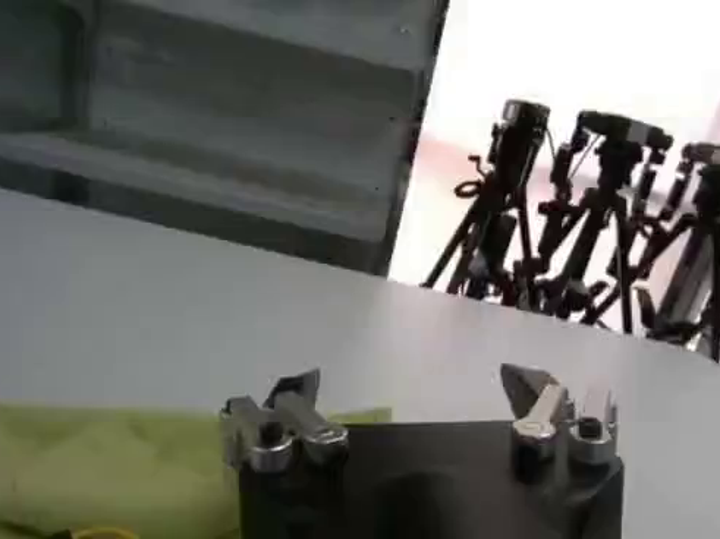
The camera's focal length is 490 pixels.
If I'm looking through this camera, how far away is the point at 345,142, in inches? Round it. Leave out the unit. 54
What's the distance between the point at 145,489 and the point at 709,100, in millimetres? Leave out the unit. 1785
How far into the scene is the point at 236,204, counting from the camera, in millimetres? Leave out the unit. 1065
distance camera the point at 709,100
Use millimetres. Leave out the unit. 1415
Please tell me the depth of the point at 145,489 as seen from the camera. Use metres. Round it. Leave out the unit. 0.25
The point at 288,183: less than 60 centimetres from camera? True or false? false
